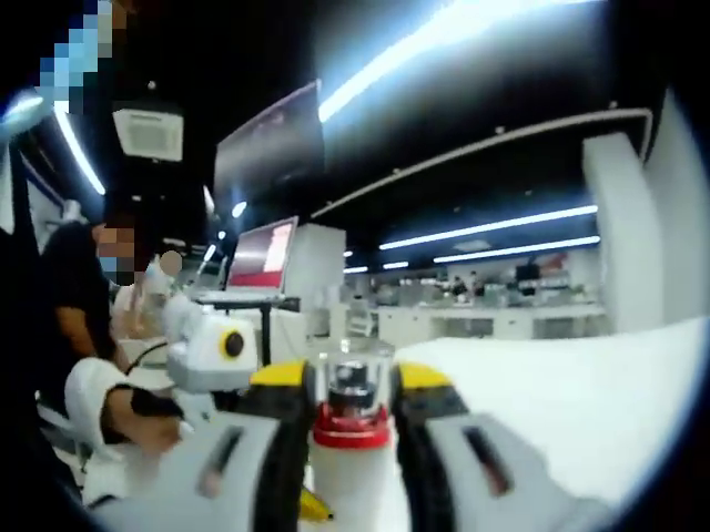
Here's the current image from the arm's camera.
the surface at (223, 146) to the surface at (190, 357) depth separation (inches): 28
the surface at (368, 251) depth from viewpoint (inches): 227
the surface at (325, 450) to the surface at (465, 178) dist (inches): 150
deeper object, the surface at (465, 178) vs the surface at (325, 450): surface at (465, 178)
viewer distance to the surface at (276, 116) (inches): 27
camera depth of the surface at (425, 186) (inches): 142
